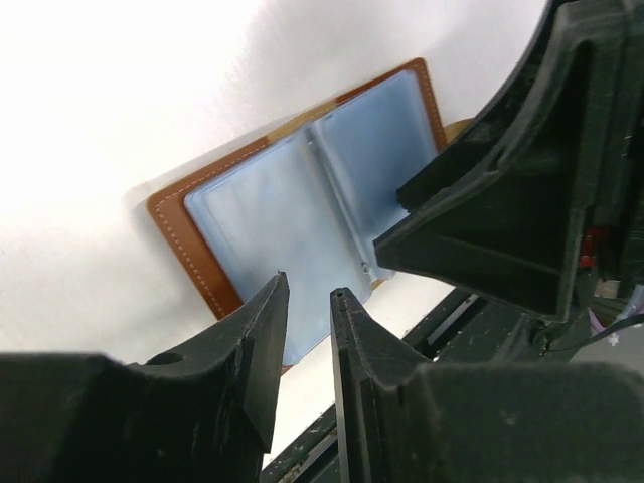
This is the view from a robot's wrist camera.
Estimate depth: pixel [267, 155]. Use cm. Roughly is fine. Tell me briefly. Around 18 cm.
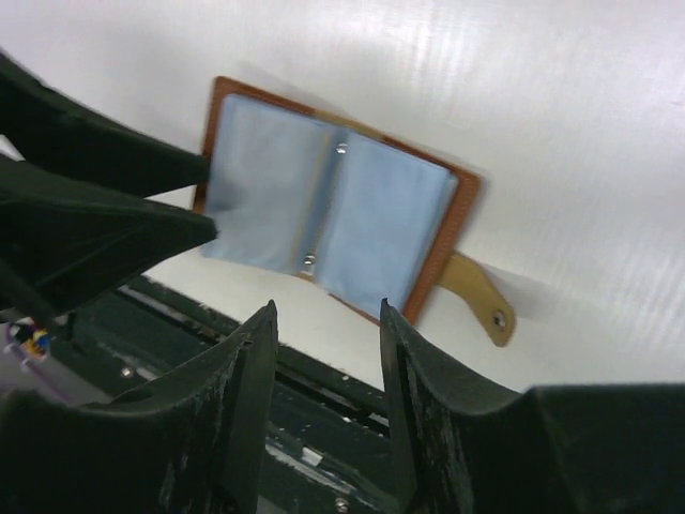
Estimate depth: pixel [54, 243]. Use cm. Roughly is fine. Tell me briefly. Around 17 cm.
